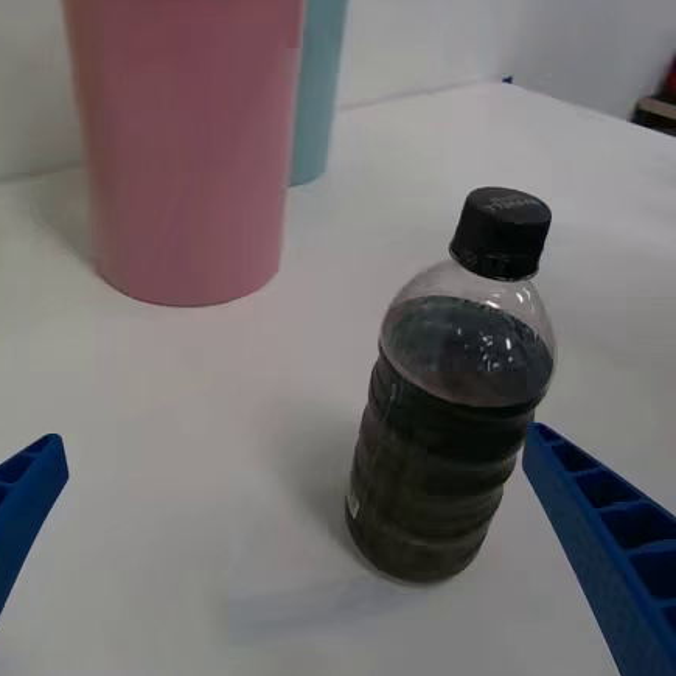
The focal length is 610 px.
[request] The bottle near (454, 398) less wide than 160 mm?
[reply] yes
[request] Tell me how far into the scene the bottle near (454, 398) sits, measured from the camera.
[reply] Somewhere near 22.1 cm.
